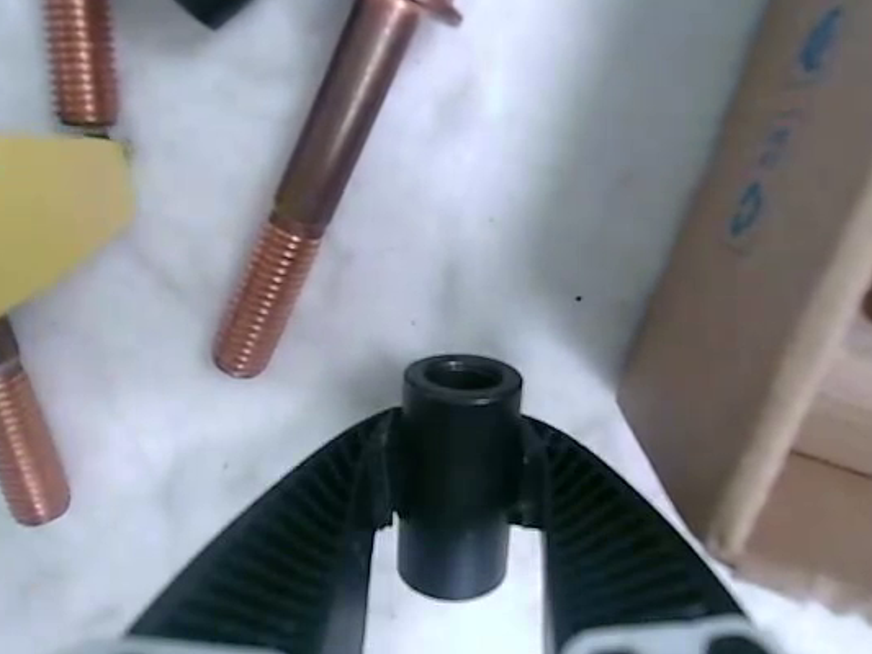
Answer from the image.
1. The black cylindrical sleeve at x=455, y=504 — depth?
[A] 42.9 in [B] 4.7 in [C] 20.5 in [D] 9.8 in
B
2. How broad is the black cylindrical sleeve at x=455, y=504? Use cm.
1.9 cm
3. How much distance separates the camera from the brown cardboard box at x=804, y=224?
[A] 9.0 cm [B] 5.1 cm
A
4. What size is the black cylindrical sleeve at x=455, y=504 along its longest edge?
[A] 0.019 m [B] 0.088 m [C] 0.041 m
C
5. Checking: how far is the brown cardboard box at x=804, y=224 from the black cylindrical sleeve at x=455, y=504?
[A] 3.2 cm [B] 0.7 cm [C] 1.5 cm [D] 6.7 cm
D
